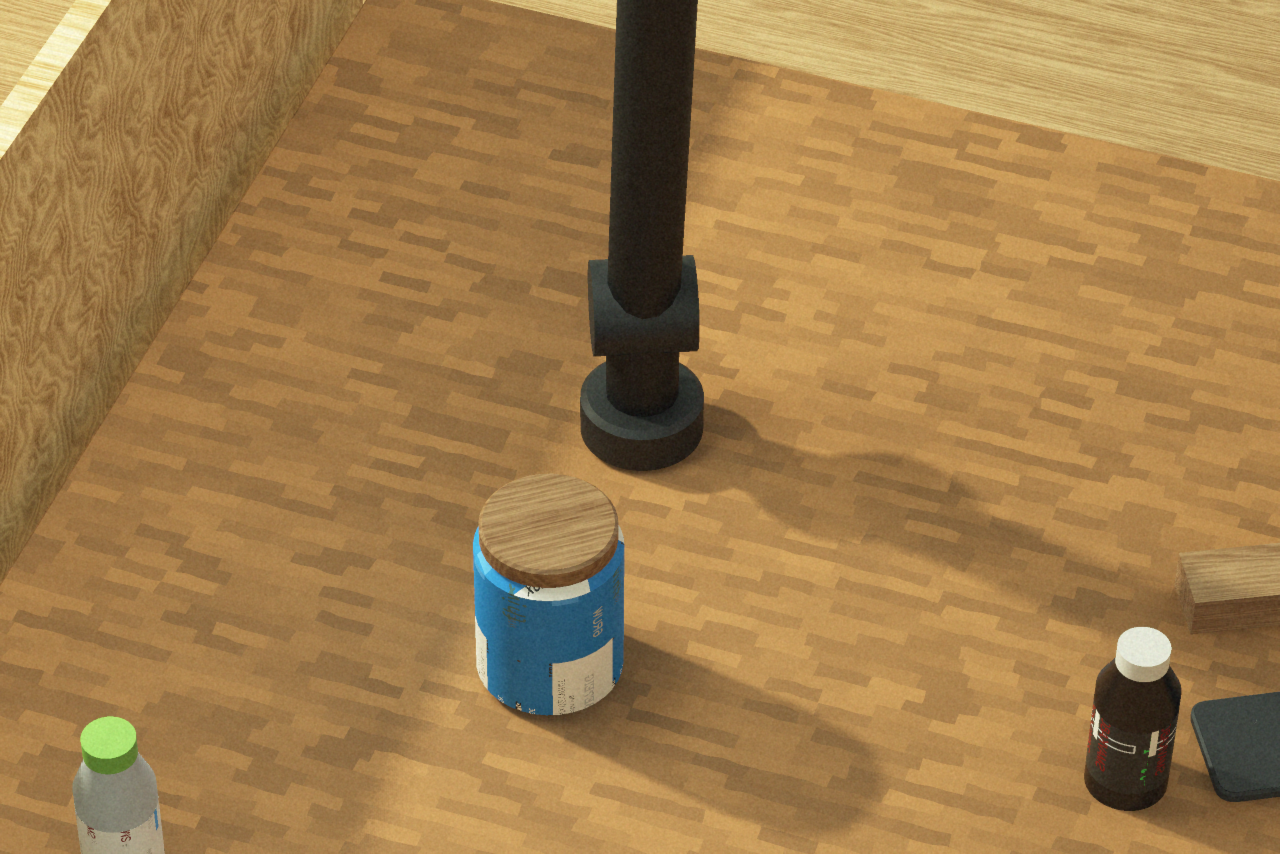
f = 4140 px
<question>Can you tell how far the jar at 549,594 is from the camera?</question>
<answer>7.7 ft</answer>
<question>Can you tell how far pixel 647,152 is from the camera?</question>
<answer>7.7 ft</answer>
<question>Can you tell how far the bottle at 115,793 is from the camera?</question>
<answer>7.4 ft</answer>
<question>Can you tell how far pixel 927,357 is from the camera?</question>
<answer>8.7 ft</answer>
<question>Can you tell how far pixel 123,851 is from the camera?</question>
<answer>7.4 ft</answer>
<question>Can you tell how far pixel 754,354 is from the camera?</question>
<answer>8.7 ft</answer>
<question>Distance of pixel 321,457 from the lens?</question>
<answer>8.4 ft</answer>
